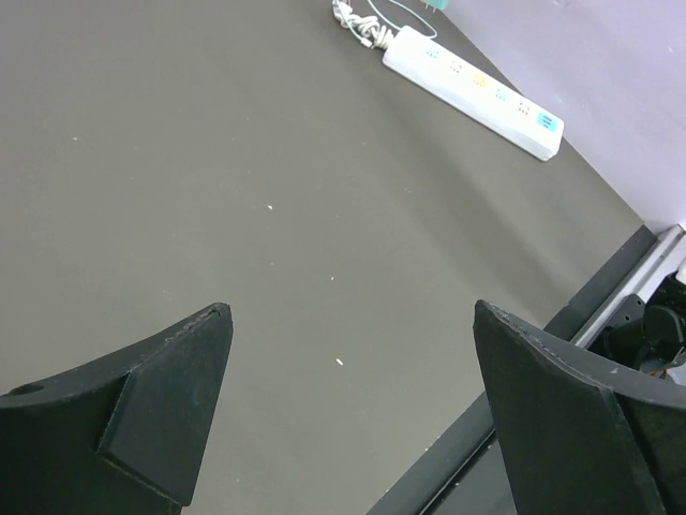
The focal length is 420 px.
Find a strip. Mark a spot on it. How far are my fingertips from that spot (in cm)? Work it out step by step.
Where the fingertips would meet: pixel (351, 312), depth ≈ 14.9 cm
Strip: pixel (472, 91), depth ≈ 63.5 cm
Ahead = object depth − fingertip depth = 63.5 − 14.9 = 48.6 cm
Right of the fingertips ≈ 18.8 cm
Down from the fingertips ≈ -27.3 cm
Total distance = √(ahead² + right² + down²) = √(48.6² + 18.8² + (-27.3)²) = 58.8 cm
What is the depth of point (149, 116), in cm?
47.8
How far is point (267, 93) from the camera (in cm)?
54.6
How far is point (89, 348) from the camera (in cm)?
35.7
